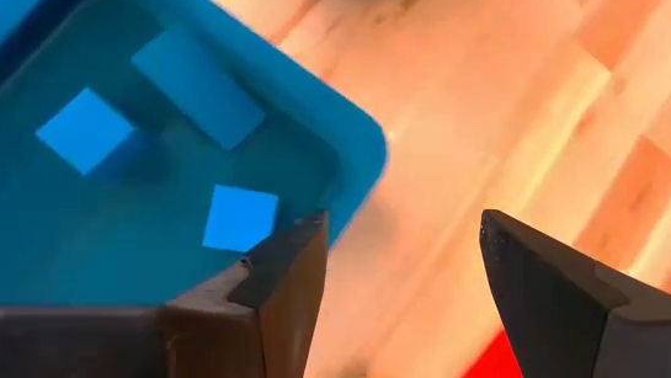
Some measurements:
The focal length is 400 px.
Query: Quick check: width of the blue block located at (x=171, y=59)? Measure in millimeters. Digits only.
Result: 29
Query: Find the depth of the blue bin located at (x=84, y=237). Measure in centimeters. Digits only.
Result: 20.3
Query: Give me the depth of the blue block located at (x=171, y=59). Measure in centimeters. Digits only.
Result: 19.6
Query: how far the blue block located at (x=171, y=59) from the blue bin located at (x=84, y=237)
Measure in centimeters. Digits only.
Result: 10.2
